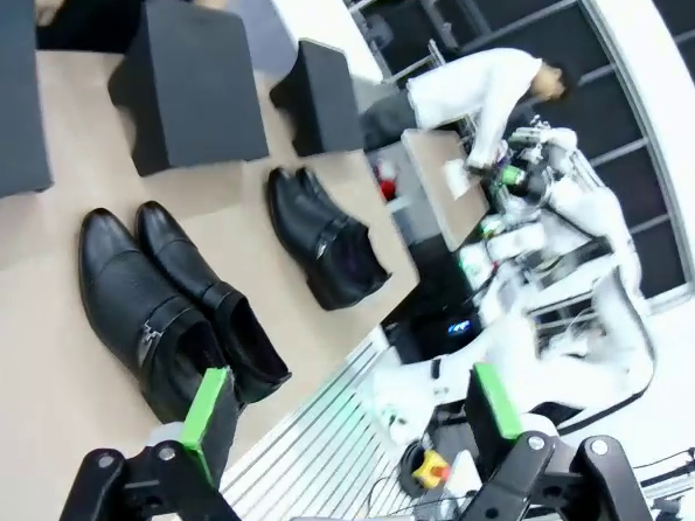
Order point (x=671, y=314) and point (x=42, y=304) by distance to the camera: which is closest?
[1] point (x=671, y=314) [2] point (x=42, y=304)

2

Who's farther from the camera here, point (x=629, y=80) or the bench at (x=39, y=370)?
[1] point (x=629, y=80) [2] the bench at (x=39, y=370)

1

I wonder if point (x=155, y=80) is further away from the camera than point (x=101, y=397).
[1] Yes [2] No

1

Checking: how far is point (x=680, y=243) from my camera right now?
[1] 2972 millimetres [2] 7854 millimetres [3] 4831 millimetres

1

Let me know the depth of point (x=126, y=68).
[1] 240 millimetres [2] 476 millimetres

2

